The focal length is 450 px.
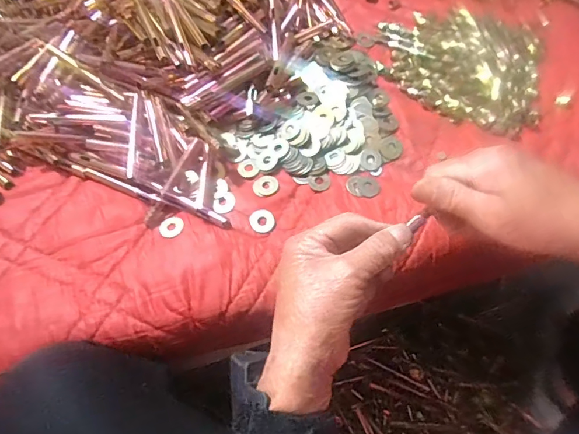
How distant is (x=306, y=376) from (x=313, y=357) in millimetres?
11

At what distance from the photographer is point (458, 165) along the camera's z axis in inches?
12.10

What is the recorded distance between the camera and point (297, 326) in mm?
277

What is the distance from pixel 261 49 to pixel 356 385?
0.448m

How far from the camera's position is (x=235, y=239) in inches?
15.77

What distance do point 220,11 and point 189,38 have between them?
0.162 feet

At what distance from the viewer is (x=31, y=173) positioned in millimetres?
444

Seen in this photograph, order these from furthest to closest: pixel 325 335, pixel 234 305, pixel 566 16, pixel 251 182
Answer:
pixel 566 16, pixel 251 182, pixel 234 305, pixel 325 335

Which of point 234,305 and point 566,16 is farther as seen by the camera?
point 566,16

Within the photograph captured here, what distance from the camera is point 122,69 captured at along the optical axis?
44.2 centimetres

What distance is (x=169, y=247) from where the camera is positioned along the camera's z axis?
39.7 cm

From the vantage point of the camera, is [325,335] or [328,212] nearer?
[325,335]

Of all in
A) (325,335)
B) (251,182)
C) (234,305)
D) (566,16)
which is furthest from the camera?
(566,16)

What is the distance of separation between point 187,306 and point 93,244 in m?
0.107

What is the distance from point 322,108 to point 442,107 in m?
0.124

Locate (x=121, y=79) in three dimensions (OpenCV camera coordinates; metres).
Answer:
(-0.164, -0.135, 0.442)

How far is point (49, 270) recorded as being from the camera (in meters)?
0.393

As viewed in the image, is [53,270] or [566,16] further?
[566,16]

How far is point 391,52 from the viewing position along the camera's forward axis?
1.619 feet

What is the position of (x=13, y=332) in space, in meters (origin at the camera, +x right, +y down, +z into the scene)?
(-0.221, 0.093, 0.363)

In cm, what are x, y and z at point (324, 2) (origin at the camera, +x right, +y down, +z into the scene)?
(4.0, -24.4, 51.7)

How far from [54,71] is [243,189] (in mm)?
222

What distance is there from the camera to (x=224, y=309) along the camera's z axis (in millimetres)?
381
